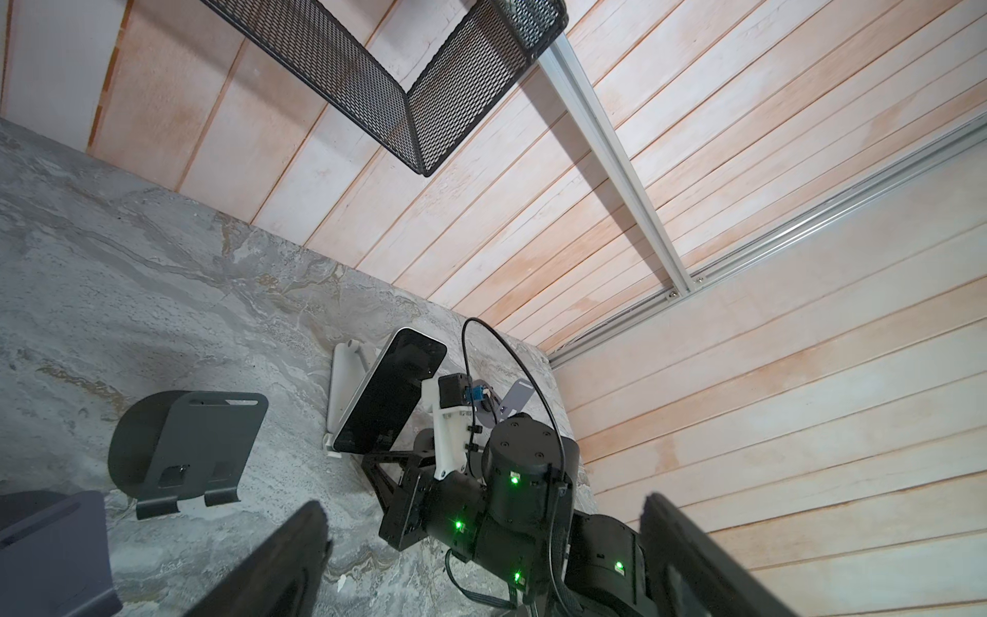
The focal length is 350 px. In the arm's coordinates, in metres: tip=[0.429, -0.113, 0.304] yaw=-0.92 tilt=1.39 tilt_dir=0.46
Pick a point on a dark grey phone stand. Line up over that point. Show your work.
Dark grey phone stand: pixel (183, 442)
Where the gripper would land: below the picture
Error right in the picture ~ -0.056 m
Error up in the picture ~ 0.089 m
Picture right, in the arm's axes = (cos(yaw), sin(yaw)) = (cos(-0.92), sin(-0.92)) = (0.606, -0.796)
Picture up, in the arm's axes = (-sin(yaw), cos(yaw)) = (0.796, 0.606)
Move = error right * picture right + error up * picture up = -0.056 * (0.606, -0.796) + 0.089 * (0.796, 0.606) = (0.037, 0.099) m
Target = tip + move = (0.429, -0.113) + (0.037, 0.099) = (0.466, -0.014) m
Distance to move = sqrt(0.037**2 + 0.099**2) = 0.106 m
Already lined up (within 0.02 m)? 0.106 >= 0.02, so no
